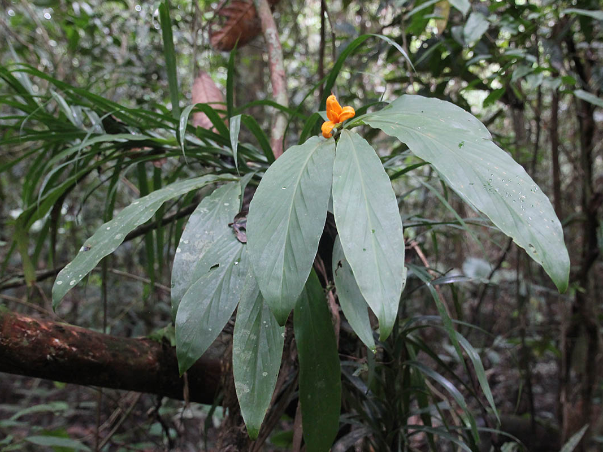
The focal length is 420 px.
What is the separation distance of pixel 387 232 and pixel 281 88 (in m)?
0.79

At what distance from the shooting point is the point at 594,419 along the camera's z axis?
168cm

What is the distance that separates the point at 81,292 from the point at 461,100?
2.35 metres

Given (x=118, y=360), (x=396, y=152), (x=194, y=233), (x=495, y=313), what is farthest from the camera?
(x=495, y=313)

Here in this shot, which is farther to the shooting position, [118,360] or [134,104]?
[134,104]

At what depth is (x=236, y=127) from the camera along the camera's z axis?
701 millimetres

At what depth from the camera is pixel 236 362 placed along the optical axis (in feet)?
1.57

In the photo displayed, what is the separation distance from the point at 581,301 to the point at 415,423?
738mm

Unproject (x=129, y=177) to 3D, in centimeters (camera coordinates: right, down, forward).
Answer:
(-76, -21, 184)

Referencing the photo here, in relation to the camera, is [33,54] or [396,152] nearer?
[396,152]

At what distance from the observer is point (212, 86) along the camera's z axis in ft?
3.88

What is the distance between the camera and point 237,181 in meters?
0.73

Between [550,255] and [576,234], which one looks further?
[576,234]

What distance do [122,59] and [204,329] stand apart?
199cm

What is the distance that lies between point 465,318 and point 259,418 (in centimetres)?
220

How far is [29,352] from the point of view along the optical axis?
0.70 meters

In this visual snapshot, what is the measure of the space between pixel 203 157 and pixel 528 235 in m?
0.67

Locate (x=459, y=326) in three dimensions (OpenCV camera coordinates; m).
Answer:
(0.56, 0.36, 1.48)

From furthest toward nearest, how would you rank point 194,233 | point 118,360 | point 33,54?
point 33,54, point 118,360, point 194,233

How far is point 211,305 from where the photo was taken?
1.70ft

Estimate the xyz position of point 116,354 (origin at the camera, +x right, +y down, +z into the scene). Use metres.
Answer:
(-0.35, 0.24, 0.79)

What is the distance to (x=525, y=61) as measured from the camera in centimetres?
112

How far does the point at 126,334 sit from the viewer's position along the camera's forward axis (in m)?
2.03
